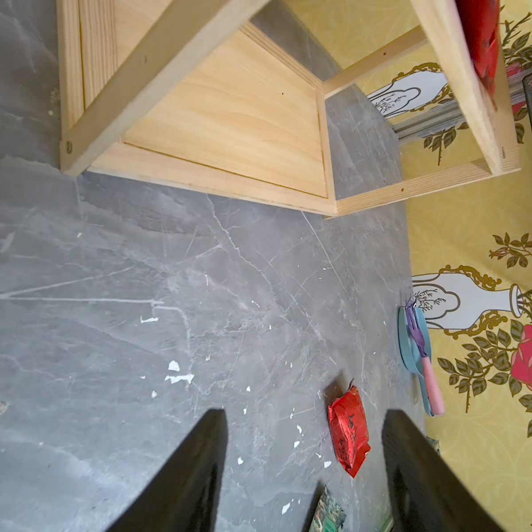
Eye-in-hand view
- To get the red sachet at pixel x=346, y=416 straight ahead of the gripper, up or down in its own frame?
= down
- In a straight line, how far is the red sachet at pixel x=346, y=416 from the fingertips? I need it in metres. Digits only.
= 0.311
